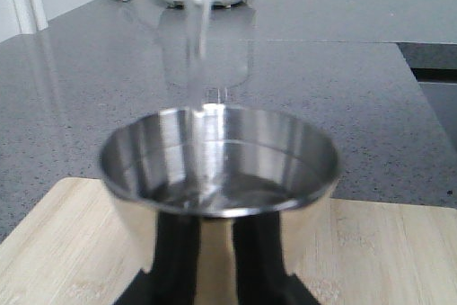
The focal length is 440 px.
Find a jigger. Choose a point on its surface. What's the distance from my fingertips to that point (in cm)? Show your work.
Where the fingertips would meet: pixel (215, 290), depth ≈ 11.6 cm
Jigger: pixel (219, 187), depth ≈ 10.9 cm
Forward = object depth - fingertip depth = 10.9 - 11.6 = -0.7 cm
Right of the fingertips ≈ 0.1 cm
Down from the fingertips ≈ -2.7 cm
Straight-line distance = √(forward² + right² + down²) = √((-0.7)² + 0.1² + (-2.7)²) = 2.8 cm
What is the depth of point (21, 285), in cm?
23.7
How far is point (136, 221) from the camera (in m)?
0.073
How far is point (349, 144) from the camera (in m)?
0.401
